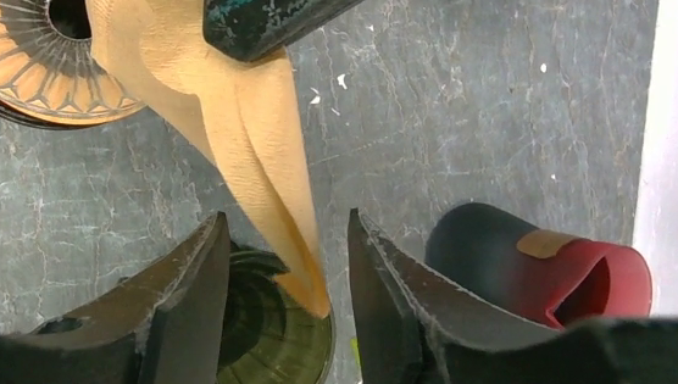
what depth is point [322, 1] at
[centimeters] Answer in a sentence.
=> In this image, the depth of point [322, 1] is roughly 9 centimeters.
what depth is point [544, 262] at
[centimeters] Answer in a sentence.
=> In this image, the depth of point [544, 262] is roughly 35 centimeters.
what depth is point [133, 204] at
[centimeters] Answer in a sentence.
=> In this image, the depth of point [133, 204] is roughly 32 centimeters.
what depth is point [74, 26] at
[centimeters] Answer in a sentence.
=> In this image, the depth of point [74, 26] is roughly 22 centimeters.
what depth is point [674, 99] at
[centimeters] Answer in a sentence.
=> In this image, the depth of point [674, 99] is roughly 55 centimeters.
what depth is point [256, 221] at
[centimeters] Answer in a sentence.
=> In this image, the depth of point [256, 221] is roughly 11 centimeters.
